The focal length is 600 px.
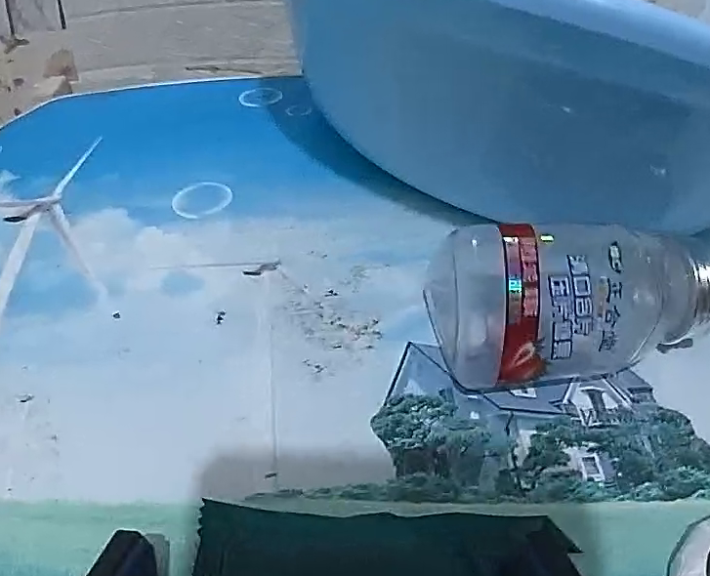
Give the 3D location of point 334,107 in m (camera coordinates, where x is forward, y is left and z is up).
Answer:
(0.198, 0.006, 0.062)

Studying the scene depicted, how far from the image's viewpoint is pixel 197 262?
18.0cm

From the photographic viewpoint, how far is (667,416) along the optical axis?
5.78 inches

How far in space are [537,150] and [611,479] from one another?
0.088m

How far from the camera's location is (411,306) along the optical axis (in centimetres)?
17.0

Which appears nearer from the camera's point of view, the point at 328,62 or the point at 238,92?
the point at 328,62

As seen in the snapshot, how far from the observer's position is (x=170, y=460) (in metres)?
0.131

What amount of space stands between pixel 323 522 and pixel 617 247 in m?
0.096

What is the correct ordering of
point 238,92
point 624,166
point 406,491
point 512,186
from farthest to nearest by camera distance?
point 238,92
point 512,186
point 624,166
point 406,491

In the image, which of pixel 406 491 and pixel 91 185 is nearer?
pixel 406 491

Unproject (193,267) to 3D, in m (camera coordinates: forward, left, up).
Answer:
(0.178, 0.049, 0.007)

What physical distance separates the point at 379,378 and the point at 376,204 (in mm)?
74

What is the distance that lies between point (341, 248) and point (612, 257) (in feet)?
0.273

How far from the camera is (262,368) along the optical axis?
15.1 centimetres

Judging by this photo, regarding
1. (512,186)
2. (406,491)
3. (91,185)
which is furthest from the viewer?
(91,185)

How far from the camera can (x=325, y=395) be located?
146mm

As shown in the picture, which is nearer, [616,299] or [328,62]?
[616,299]

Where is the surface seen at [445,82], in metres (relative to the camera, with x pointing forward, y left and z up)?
(0.152, -0.024, 0.055)

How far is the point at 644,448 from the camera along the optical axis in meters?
0.139

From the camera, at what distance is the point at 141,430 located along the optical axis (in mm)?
136

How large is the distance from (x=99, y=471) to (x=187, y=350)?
4.1 centimetres

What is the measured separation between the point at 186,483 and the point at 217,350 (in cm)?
3.9

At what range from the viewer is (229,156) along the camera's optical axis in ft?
0.733
